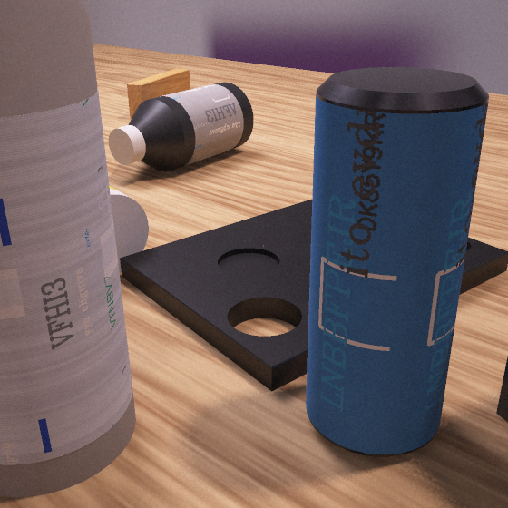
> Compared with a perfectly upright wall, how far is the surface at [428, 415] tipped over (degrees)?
0
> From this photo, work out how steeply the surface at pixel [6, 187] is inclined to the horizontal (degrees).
90
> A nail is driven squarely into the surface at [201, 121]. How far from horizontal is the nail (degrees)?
23
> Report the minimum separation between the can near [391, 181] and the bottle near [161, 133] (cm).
29
